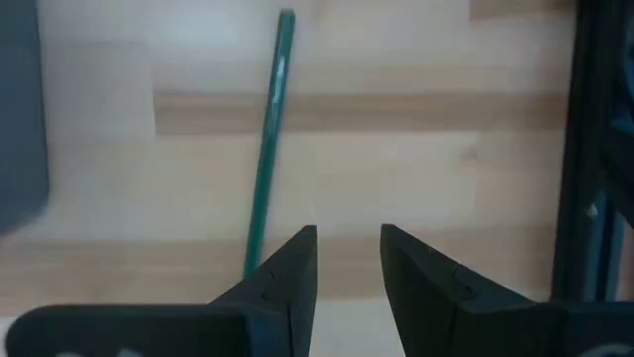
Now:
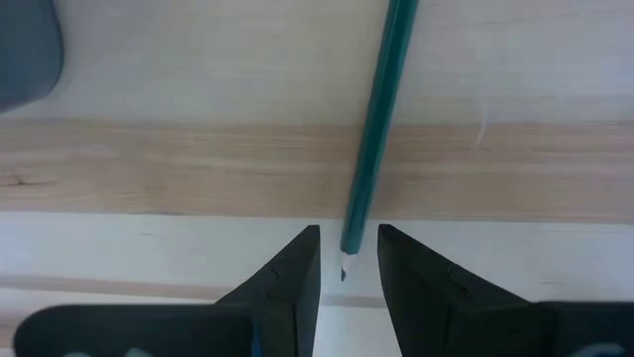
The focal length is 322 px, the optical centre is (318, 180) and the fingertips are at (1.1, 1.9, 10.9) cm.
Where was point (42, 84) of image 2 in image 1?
[27, 214]
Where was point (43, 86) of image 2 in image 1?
[27, 216]
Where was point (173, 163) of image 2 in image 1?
[114, 268]
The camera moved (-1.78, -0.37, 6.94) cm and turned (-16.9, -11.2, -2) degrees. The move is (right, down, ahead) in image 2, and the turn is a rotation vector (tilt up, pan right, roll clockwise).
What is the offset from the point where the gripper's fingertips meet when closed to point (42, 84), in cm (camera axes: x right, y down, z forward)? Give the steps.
Same point in image 1: (27, 214)
Lens distortion: small
Corrected for the turn = (27, 214) rotated by (16.9, 11.2, 2) degrees = (123, 112)
Parallax in x = 123 − 42 = 81 px
Pixels from centre = 123 − 318 = -195 px
Depth = (focal length × move right − pixels from centre × move ahead) ÷ parallax = (322 × (-1.78) − (-195) × 6.94) ÷ 81 = (-573.16 − (-1353.3)) ÷ 81 = 780.14 ÷ 81 = 9.6 cm
Right of the camera = (x − centre x) × depth ÷ focal length = (42 − 318) × 9.6 ÷ 322 = -8.2 cm
Down from the camera = (y − centre y) × depth ÷ focal length = (84 − 180) × 9.6 ÷ 322 = -2.9 cm
Offset = (right, down, depth) − fingertips = (-8.2, -2.9, 9.6) − (1.1, 1.9, 10.9) = (-9.3, -4.8, -1.3) cm
Would the fingertips close on that exact spot? no
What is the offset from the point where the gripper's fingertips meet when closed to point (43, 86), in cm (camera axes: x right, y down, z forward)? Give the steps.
Same point in image 1: (27, 216)
Lens distortion: small
Corrected for the turn = (27, 216) rotated by (16.9, 11.2, 2) degrees = (123, 114)
Parallax in x = 123 − 43 = 80 px
Pixels from centre = 123 − 318 = -195 px
Depth = (focal length × move right − pixels from centre × move ahead) ÷ parallax = (322 × (-1.78) − (-195) × 6.94) ÷ 80 = (-573.16 − (-1353.3)) ÷ 80 = 780.14 ÷ 80 = 9.8 cm
Right of the camera = (x − centre x) × depth ÷ focal length = (43 − 318) × 9.8 ÷ 322 = -8.4 cm
Down from the camera = (y − centre y) × depth ÷ focal length = (86 − 180) × 9.8 ÷ 322 = -2.9 cm
Offset = (right, down, depth) − fingertips = (-8.4, -2.9, 9.8) − (1.1, 1.9, 10.9) = (-9.5, -4.8, -1.1) cm
Would the fingertips close on that exact spot? no
